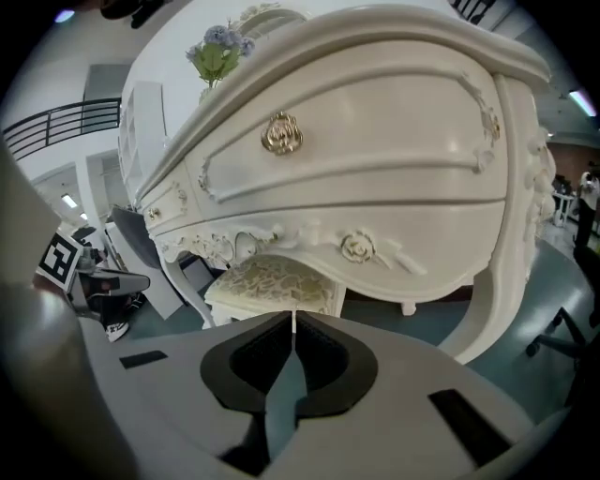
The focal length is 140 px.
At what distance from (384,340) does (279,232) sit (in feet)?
0.428

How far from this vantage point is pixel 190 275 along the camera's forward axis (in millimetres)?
1018

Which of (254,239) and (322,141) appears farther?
(254,239)

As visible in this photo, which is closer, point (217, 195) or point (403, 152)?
point (403, 152)

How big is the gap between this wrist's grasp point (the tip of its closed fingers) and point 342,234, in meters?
0.076

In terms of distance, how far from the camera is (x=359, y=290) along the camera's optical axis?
0.430ft

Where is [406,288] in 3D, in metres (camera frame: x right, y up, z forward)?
(0.099, -0.042, 0.110)

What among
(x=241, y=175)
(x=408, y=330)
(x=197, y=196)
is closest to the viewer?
(x=241, y=175)

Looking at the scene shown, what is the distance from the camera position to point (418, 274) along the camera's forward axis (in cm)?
10.0

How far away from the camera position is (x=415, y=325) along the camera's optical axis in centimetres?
47.9

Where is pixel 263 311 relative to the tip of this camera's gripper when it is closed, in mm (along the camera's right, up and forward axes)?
(-65, -91, 171)

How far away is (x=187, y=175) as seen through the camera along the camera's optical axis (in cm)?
19.3

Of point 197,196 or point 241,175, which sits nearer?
point 241,175

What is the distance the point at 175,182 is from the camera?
210 millimetres

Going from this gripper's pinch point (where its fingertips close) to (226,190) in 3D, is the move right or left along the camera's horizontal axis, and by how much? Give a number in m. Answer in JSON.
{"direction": "left", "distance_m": 0.085}

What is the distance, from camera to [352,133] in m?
0.080

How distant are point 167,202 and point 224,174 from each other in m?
0.218

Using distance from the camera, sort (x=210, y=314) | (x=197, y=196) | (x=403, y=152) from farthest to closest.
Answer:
(x=210, y=314)
(x=197, y=196)
(x=403, y=152)

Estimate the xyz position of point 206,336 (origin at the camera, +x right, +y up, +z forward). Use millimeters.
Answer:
(-52, -52, 64)

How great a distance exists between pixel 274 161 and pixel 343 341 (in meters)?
0.142

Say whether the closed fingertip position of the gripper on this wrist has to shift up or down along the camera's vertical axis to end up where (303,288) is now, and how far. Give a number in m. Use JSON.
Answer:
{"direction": "down", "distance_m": 0.043}

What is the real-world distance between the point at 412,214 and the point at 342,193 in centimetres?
5.4

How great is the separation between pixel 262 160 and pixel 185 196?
19.9 cm

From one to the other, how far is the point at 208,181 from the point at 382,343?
25.0 centimetres

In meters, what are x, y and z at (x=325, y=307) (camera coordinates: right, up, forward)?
(0.054, -0.127, 0.268)

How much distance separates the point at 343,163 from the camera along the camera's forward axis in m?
0.092

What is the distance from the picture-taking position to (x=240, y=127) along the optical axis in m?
0.115
